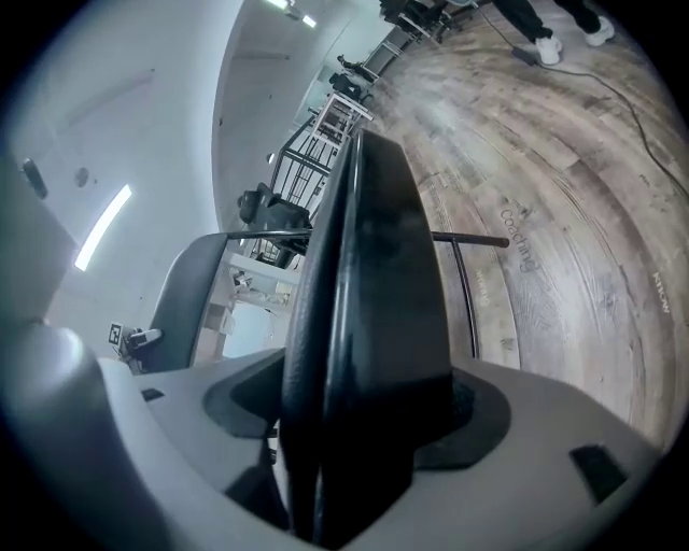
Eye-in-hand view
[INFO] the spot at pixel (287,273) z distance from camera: 72.8 centimetres.
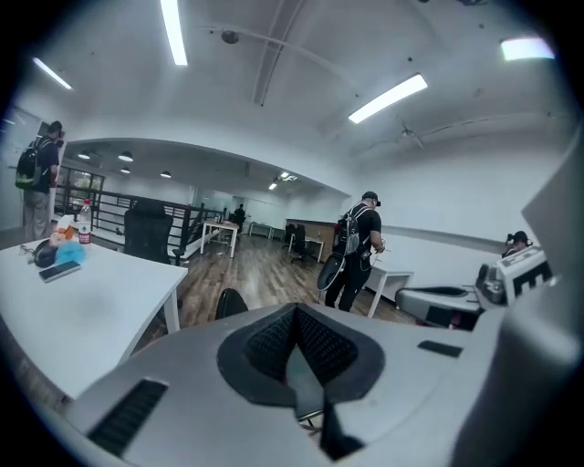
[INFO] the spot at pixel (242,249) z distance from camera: 424.8 centimetres.
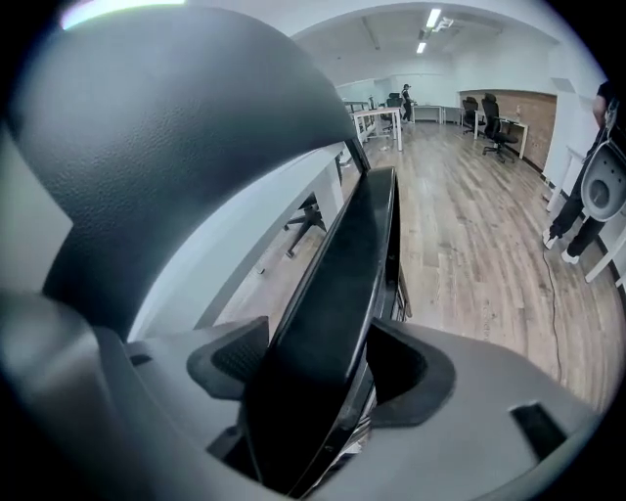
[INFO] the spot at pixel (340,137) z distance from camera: 17.5 centimetres.
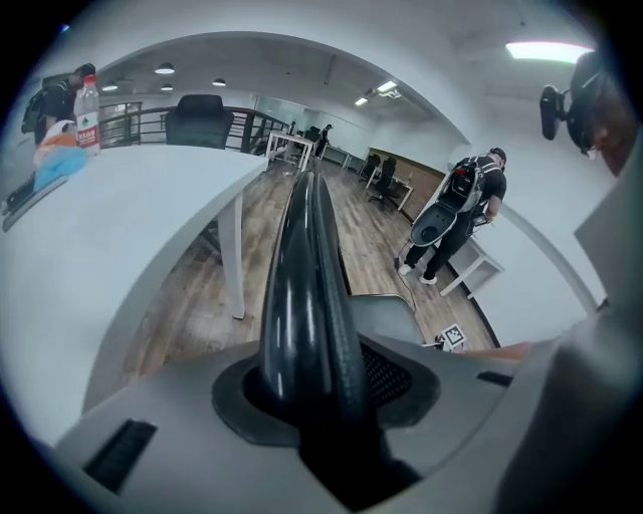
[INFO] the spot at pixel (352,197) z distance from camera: 318.6 centimetres.
